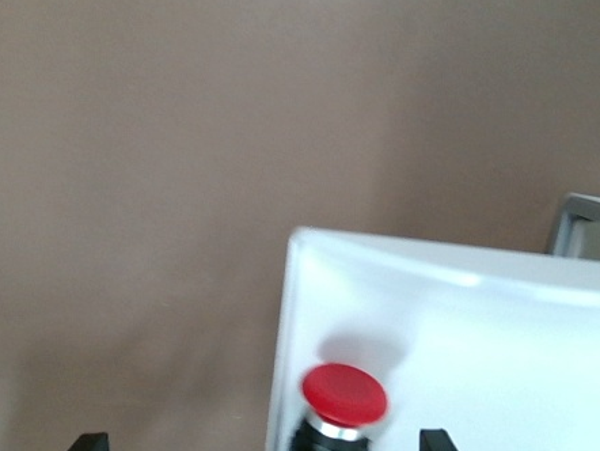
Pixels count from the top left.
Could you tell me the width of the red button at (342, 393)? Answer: 1.3 inches
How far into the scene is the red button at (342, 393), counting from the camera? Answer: 8.4 inches
